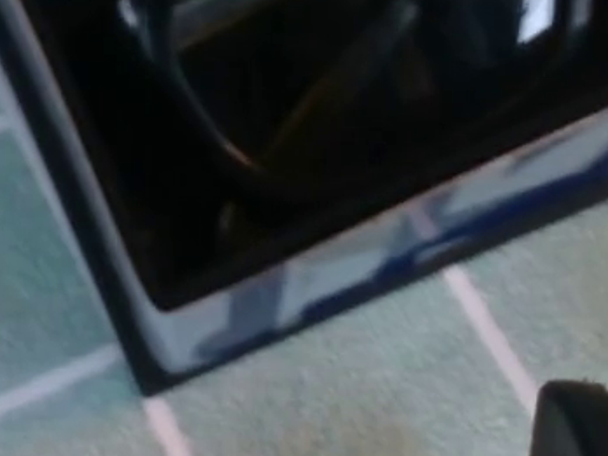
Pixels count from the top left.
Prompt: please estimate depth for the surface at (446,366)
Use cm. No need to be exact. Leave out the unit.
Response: 16

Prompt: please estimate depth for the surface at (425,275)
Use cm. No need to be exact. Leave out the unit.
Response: 16

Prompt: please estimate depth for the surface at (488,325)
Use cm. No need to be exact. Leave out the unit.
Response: 16

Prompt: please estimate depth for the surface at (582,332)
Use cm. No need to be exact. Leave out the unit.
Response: 16

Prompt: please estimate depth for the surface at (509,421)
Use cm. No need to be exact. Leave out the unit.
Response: 16

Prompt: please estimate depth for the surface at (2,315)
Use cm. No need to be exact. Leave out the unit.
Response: 16

